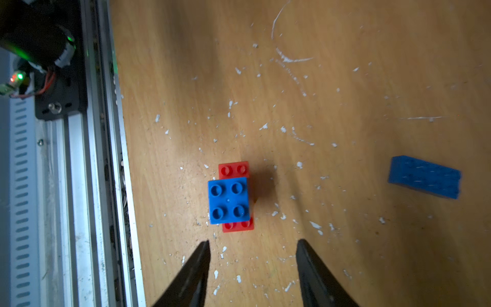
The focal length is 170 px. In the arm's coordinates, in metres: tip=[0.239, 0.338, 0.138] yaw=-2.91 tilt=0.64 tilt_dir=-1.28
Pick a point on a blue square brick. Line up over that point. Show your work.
Blue square brick: at (229, 200)
Spot straight below the gripper: (253, 212)
Error right in the image ≈ -0.018 m
Error up in the image ≈ 0.022 m
Image right, in the arm's axes = (cos(yaw), sin(yaw)) = (cos(-2.91), sin(-2.91)) = (-0.973, -0.230)
Image up, in the arm's axes = (-sin(yaw), cos(yaw)) = (0.230, -0.973)
Move = error right × image right + error up × image up = -0.018 × (-0.973, -0.230) + 0.022 × (0.230, -0.973) = (0.023, -0.017) m
New position = tip + move = (0.239, 0.338) + (0.023, -0.017) = (0.262, 0.321) m
Length of the move = √(0.023² + (-0.017)²) = 0.029 m
Already lined up (within 0.02 m)? 0.029 ≥ 0.02, so no
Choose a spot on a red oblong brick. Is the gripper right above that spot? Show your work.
Red oblong brick: at (233, 170)
Spot straight below the gripper: (253, 212)
Error right in the image ≈ -0.020 m
Error up in the image ≈ 0.047 m
Image right, in the arm's axes = (cos(yaw), sin(yaw)) = (cos(-2.91), sin(-2.91)) = (-0.973, -0.230)
Image up, in the arm's axes = (-sin(yaw), cos(yaw)) = (0.230, -0.973)
Move = error right × image right + error up × image up = -0.020 × (-0.973, -0.230) + 0.047 × (0.230, -0.973) = (0.030, -0.041) m
New position = tip + move = (0.239, 0.338) + (0.030, -0.041) = (0.269, 0.297) m
Length of the move = √(0.030² + (-0.041)²) = 0.051 m
Lined up (within 0.02 m)? 0.051 ≥ 0.02, so no
